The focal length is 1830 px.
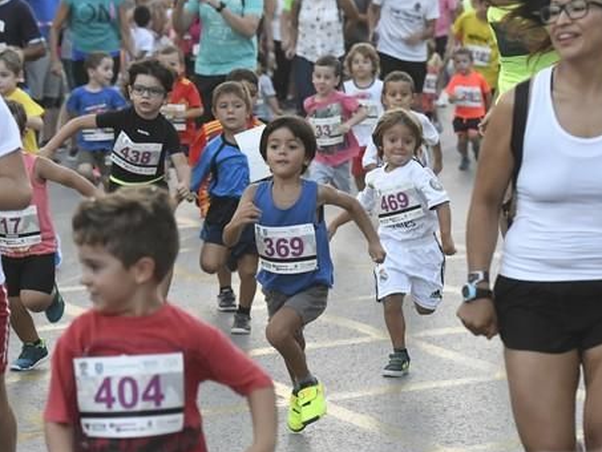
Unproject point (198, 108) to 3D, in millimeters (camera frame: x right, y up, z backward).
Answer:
(-750, 862, -13402)

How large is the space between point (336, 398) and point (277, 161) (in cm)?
112

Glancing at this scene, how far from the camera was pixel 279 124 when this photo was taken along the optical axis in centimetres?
822

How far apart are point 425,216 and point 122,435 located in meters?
5.08

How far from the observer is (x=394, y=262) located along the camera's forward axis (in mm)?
9146

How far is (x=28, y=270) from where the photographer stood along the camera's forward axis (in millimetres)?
8971

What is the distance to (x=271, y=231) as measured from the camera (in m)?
8.11

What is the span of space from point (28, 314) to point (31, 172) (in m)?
0.70

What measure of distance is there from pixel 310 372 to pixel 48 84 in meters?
9.67

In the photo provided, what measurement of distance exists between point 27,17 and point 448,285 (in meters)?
5.36

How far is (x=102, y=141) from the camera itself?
465 inches

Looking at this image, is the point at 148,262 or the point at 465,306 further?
the point at 465,306

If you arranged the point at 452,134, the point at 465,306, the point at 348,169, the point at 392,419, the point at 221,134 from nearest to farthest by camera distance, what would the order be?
the point at 465,306
the point at 392,419
the point at 221,134
the point at 348,169
the point at 452,134

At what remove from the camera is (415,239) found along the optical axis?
365 inches

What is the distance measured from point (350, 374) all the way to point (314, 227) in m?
1.08

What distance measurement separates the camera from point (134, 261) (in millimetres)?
4355

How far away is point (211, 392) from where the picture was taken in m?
8.36

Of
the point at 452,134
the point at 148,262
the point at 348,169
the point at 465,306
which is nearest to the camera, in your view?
the point at 148,262

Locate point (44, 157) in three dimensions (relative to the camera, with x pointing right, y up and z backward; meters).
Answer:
(-1.26, 0.34, -8.98)

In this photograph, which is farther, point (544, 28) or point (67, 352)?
point (544, 28)

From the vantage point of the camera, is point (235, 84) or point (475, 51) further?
point (475, 51)

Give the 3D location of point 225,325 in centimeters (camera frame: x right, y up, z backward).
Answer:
(-42, -55, -1011)

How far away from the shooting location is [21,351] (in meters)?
9.08
